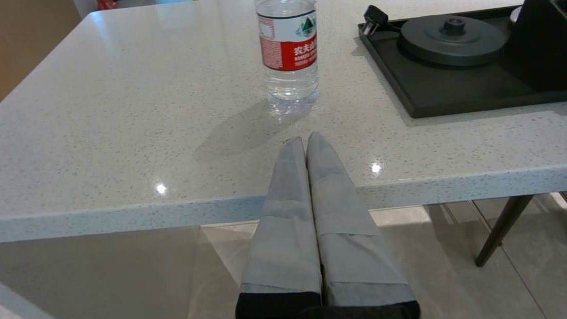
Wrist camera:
In camera coordinates, the surface at (432, 126) has a depth of 0.36 m.
Along the camera's viewing axis, the surface at (195, 167) is 0.34 m out.
When the surface at (480, 51) and the surface at (445, 219) are compared by distance to the camera, the closer is the surface at (480, 51).
The distance from the camera to the surface at (326, 129) is 0.37 m.
The straight-line distance between the surface at (480, 51) and the surface at (80, 56) is 0.62 m.
The surface at (80, 56) appears at a camera distance of 0.55 m.
The surface at (545, 257) sits 1.15 m from the camera.
